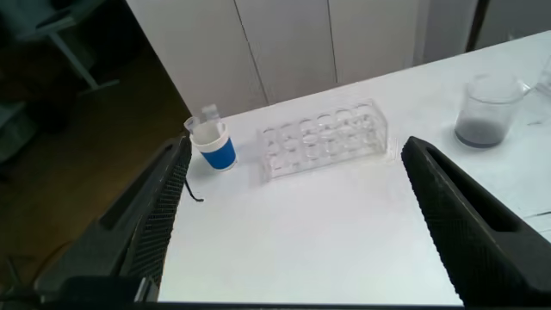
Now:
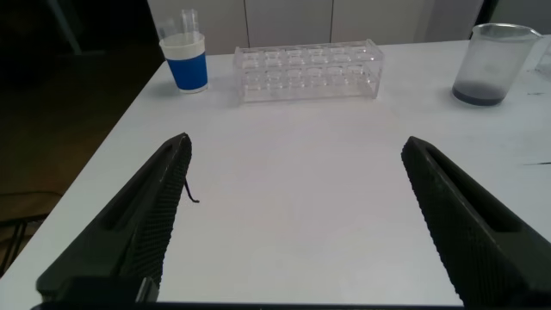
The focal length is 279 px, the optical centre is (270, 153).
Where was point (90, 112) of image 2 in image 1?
[122, 145]
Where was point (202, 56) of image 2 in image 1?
[228, 141]
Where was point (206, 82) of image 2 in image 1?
[234, 158]
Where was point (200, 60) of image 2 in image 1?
[227, 145]
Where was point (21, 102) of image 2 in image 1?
[60, 147]
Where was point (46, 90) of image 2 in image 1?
[77, 131]
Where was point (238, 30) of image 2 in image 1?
[242, 52]
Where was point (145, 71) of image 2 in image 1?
[160, 93]
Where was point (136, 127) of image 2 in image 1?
[189, 217]
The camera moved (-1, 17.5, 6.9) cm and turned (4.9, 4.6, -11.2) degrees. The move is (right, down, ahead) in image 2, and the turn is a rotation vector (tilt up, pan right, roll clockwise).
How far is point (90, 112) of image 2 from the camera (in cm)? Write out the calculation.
In image 1: (122, 145)
Lens distortion: small
Without the rotation = (122, 145) rotated by (-4.9, -4.6, 11.2) degrees = (95, 137)
Disparity in y = 137 − 112 = 25 px
Pixels from centre = 137 − 153 = -16 px
Depth = (focal length × move down − pixels from centre × move ahead) / disparity = (279 × 17.5 − (-16) × 6.9) / 25 = (4882.5 − (-110.4)) / 25 = 4992.9 / 25 = 199.7 cm
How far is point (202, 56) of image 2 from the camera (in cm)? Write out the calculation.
In image 1: (228, 141)
Lens distortion: small
Without the rotation = (228, 141) rotated by (-4.9, -4.6, 11.2) degrees = (206, 154)
Disparity in y = 154 − 56 = 98 px
Pixels from centre = 154 − 153 = 1 px
Depth = (focal length × move down − pixels from centre × move ahead) / disparity = (279 × 17.5 − 1 × 6.9) / 98 = (4882.5 − 6.9) / 98 = 4875.6 / 98 = 49.8 cm
